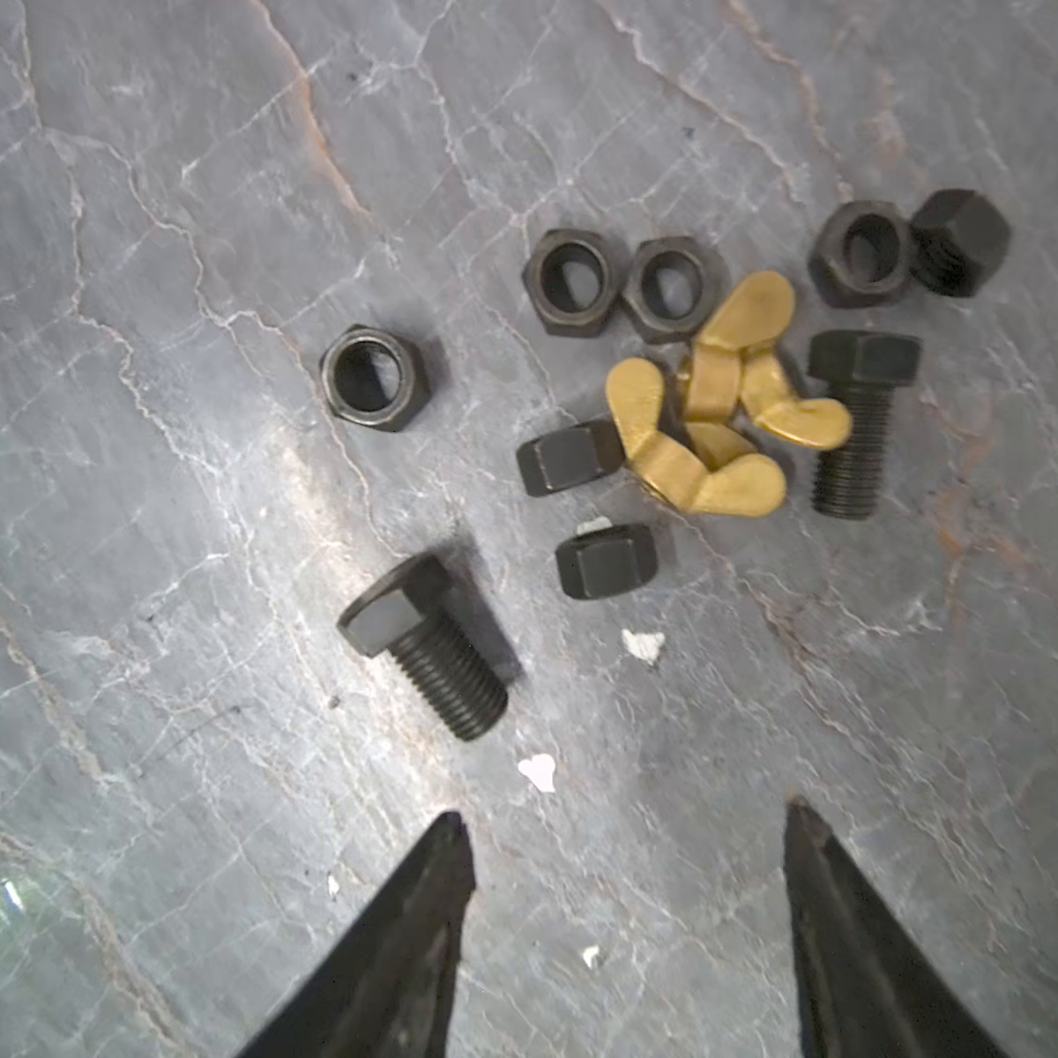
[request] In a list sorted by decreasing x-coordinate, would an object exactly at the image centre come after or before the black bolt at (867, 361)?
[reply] after
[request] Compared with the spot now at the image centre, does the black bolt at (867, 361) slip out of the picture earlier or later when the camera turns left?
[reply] earlier
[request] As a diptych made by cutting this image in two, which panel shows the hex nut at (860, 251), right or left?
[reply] right
